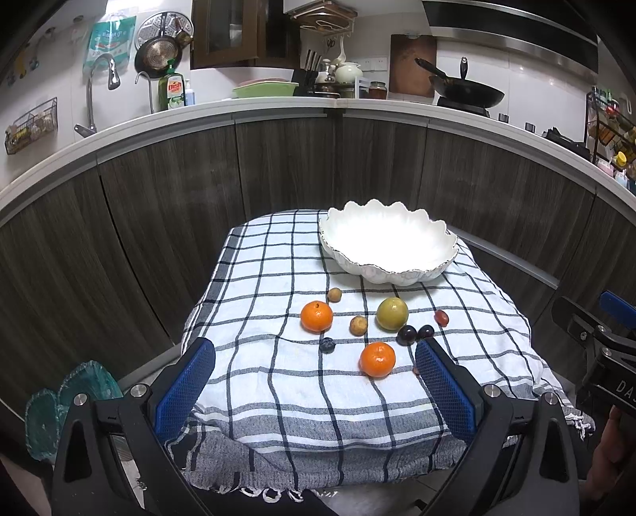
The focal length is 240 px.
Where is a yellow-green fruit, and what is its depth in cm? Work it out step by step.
Pixel: (392, 314)
Edges: (383, 328), (402, 300)
Span in pixels = √((402 − 383)² + (328 − 300)²) = 34 px
Real span ≈ 4.8 cm
Distance = focal length × real span / span in pixels = 240 × 4.8 / 34 = 33.9 cm
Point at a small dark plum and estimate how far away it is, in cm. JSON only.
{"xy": [407, 334], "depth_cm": 31.3}
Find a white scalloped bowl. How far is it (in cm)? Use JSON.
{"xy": [378, 242], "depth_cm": 54.3}
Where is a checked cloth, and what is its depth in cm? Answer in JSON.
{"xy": [283, 414], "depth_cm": 24.1}
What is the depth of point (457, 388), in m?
0.07
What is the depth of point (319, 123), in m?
0.81
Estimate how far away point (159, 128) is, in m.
0.44
